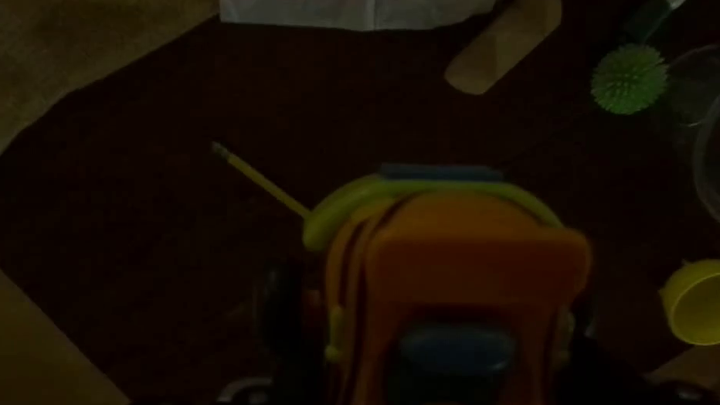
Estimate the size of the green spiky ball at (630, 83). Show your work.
Real size ≈ 3.8 cm
Opposite edges: (614, 50), (643, 108)
Size in the image = √((643 − 614)² + (108 − 50)²) = 65 px
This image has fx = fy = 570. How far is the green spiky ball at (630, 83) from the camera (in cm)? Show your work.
Depth = focal length × real size / size in the image = 570 × 3.8 / 65 = 33.3 cm
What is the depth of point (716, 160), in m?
0.27
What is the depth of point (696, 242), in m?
0.39
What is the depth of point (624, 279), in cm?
41.0
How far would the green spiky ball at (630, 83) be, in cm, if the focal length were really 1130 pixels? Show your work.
Depth = focal length × real size / size in the image = 1130 × 3.8 / 65 = 66.1 cm
